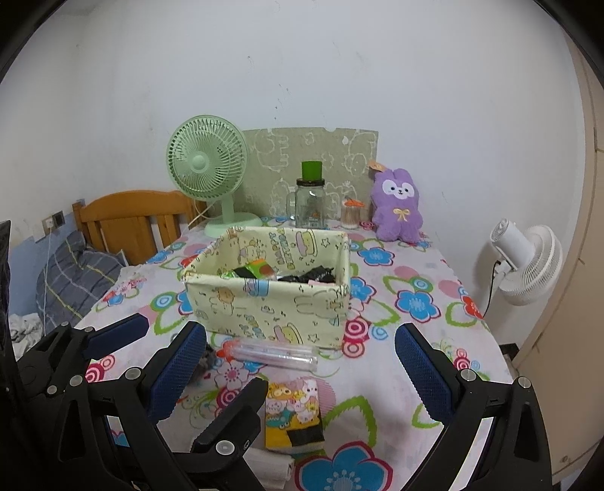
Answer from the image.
How much more depth does point (115, 198) have than point (419, 113)?
Taking point (419, 113) as the reference, point (115, 198) is farther away by 24.5cm.
Depth of point (258, 187) from the viewer?
The z-distance from the camera to point (258, 187) is 71.3cm.
Distance from camera to point (365, 277): does it exceed 61cm? (Y/N)
N
Need depth of point (163, 354) from the camera.
Along the camera's viewing axis, point (163, 354) is 7.7cm out.
Checking: how far is point (365, 277) from point (163, 354)?
As the crow flies, point (365, 277) to point (163, 354) is 39.0cm.
Would you say point (385, 293) sits under 66cm away from the camera? (Y/N)
Y
